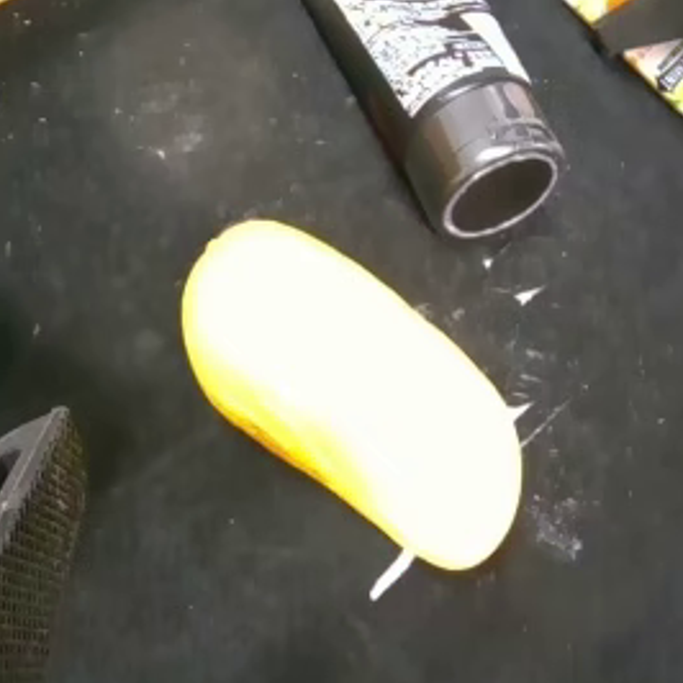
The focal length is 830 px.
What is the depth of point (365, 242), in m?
0.291
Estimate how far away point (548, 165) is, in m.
0.275
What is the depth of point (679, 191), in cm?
33.5
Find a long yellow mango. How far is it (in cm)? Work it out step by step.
Pixel: (350, 394)
Edge pixels: (194, 270), (518, 505)
Span in pixels = √((518 − 194)² + (505 − 270)²) = 400 px
True span ≈ 11.5 cm
Depth = focal length × true span ÷ span in pixels = 830 × 11.5 ÷ 400 = 23.9 cm
